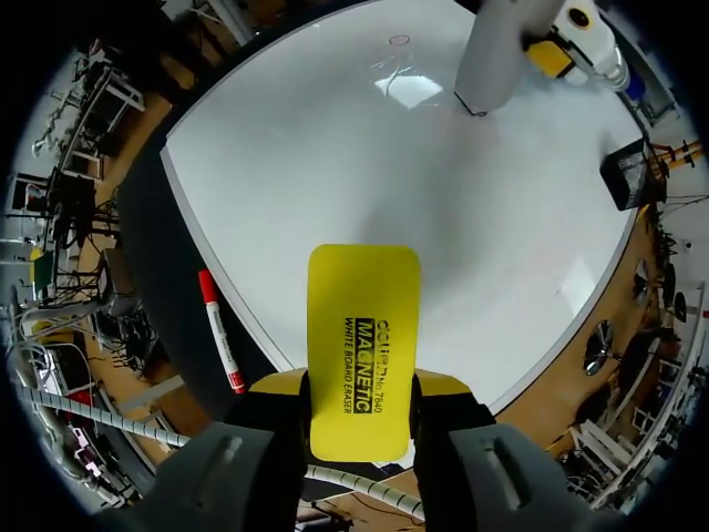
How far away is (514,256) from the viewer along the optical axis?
0.19 m

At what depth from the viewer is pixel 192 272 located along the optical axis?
0.747ft

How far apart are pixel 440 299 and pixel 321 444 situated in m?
0.15

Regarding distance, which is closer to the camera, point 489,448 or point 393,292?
point 489,448

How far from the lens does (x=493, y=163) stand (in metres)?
0.19

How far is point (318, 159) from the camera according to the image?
8.19 inches

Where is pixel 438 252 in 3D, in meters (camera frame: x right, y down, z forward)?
(0.069, -0.017, 0.198)

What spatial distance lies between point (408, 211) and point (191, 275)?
255 millimetres

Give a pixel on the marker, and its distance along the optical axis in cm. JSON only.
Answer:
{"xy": [222, 334], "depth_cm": 21.7}

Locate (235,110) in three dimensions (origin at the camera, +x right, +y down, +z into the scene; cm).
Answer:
(-16.4, -21.1, 22.0)

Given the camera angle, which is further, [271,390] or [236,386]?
[236,386]

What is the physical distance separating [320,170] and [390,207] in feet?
0.25

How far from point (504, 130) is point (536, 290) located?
17.8 centimetres

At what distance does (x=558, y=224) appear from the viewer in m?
0.18

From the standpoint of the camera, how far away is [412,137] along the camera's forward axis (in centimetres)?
19.9

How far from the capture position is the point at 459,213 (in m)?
0.20

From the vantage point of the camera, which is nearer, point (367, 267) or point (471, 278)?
point (367, 267)

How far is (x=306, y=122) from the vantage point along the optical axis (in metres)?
0.21

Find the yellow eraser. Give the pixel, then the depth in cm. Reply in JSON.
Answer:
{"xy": [363, 343], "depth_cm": 8.8}
